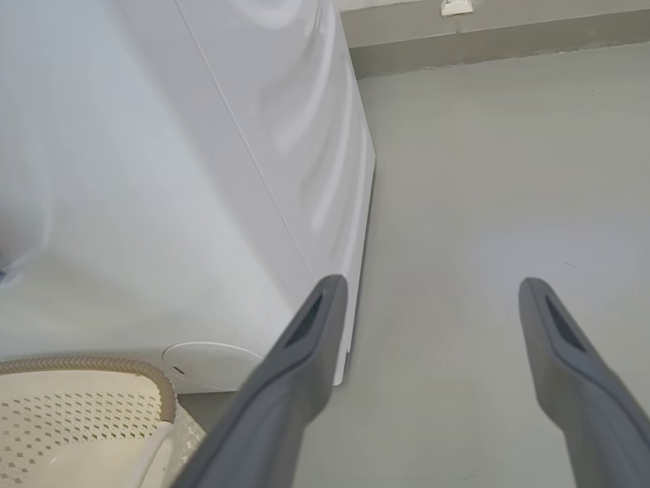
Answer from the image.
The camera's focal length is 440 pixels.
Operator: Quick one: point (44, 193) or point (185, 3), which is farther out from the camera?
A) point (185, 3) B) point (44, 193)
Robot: B
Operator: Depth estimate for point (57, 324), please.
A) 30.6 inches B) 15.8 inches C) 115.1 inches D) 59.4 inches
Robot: B
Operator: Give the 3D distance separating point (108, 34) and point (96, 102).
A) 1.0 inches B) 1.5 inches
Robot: B
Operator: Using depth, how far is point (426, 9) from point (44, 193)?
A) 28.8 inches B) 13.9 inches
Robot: A
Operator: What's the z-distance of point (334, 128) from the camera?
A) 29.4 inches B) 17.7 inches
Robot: B
